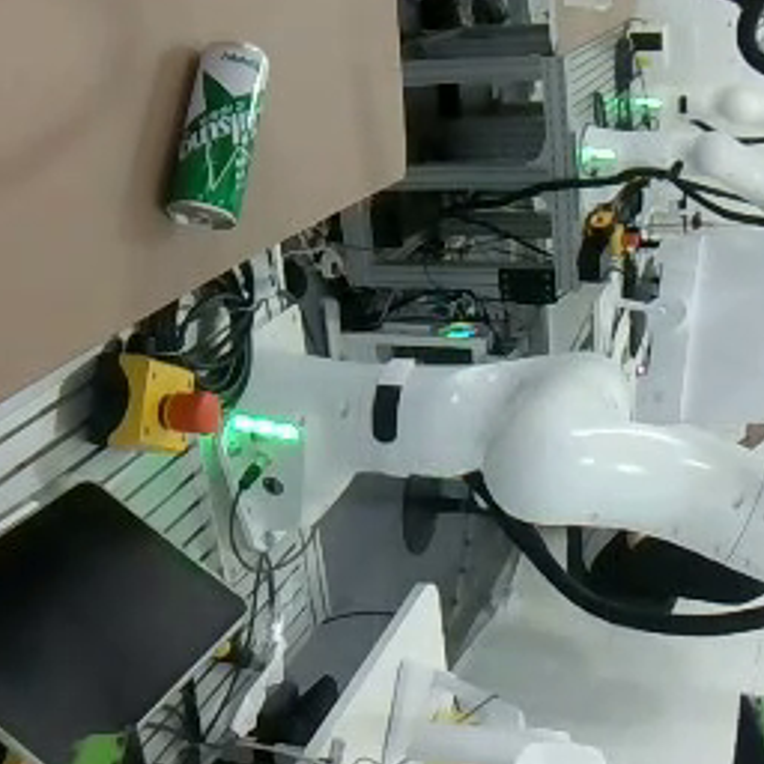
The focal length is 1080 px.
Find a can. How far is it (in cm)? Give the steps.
Position in the image: (222, 135)
Endpoints: (181, 127), (254, 142)
Apparent span = sqrt((254 - 181)**2 + (142 - 127)**2) = 75 px
Real span ~ 5.3 cm
Distance from the camera = focal length * real span / apparent span = 1080 * 5.3 / 75 = 76.3 cm
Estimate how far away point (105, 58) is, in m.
0.659
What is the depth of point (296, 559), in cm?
128.5
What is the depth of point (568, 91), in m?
2.457
